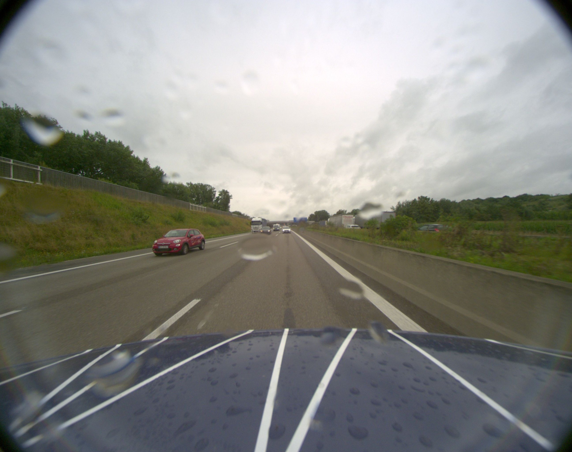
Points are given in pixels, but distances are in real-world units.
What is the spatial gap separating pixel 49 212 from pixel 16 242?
6.00 m

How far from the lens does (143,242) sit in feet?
71.7

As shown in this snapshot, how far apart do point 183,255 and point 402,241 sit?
11509 millimetres

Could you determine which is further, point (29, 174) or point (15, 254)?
point (29, 174)

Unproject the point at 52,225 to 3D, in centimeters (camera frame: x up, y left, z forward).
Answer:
(23, 1880, 1610)

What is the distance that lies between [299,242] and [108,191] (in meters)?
28.5

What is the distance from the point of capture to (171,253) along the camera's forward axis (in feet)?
37.6

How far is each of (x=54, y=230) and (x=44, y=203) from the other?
15.2ft

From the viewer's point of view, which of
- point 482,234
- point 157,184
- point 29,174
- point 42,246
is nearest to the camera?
point 482,234

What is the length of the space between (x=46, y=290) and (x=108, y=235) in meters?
16.2

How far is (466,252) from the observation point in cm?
525

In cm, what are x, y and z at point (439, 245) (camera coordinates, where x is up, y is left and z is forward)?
(-55, -473, 623)

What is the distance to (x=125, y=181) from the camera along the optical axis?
173 ft

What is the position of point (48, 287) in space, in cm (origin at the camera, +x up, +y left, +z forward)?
(-184, 742, 624)

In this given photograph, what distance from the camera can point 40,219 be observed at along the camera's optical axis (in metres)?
15.8

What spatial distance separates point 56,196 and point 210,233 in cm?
2340

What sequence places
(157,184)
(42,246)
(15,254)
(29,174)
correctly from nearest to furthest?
(15,254)
(42,246)
(29,174)
(157,184)

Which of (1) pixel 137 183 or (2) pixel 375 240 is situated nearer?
(2) pixel 375 240

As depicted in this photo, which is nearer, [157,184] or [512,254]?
[512,254]

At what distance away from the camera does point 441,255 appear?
4.65 m

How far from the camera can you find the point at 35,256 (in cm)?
1262

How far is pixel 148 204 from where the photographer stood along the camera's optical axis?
33.5m

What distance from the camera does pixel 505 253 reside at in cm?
460
